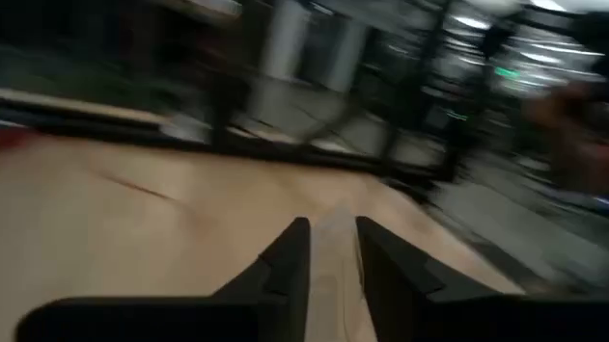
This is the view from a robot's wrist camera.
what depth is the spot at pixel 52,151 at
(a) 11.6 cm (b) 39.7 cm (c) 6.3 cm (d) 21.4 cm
b
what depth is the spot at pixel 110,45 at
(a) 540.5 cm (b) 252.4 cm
b
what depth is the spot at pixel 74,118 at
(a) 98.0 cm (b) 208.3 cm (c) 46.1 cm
c
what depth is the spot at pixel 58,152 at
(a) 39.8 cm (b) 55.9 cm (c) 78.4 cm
a
